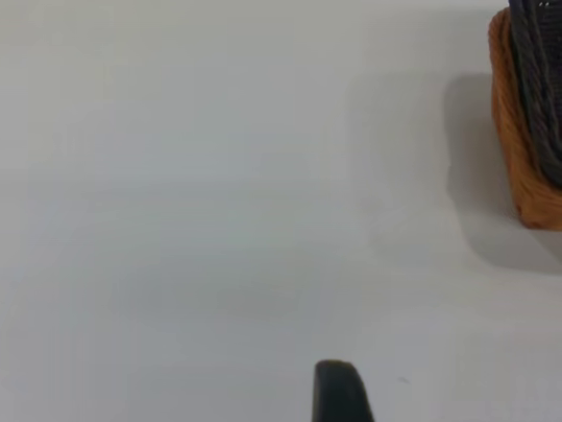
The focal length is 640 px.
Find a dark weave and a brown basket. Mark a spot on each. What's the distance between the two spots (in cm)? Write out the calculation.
Dark weave: pixel (535, 20), depth ≈ 46.7 cm
Brown basket: pixel (537, 198), depth ≈ 49.6 cm
Gap across the image ≈ 12.8 cm
Depth gap = 49.6 - 46.7 = 2.9 cm
Distance = sqrt(gap across the image^2 + depth gap^2) = sqrt(12.8^2 + 2.9^2) = 13.1 cm
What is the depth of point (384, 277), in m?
0.52
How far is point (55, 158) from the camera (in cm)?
56.8
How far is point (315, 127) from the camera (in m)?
0.58
